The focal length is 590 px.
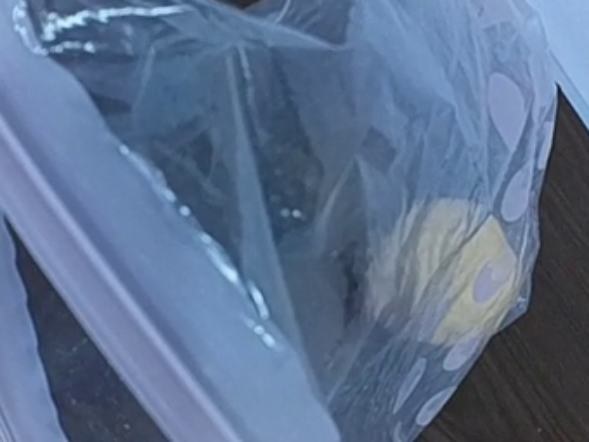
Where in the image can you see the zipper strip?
(68, 224)

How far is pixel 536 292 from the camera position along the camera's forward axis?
39.1 centimetres

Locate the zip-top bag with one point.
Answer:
(248,236)

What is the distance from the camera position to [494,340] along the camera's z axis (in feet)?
1.223

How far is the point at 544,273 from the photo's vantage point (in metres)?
0.397

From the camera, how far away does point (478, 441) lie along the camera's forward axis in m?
0.358
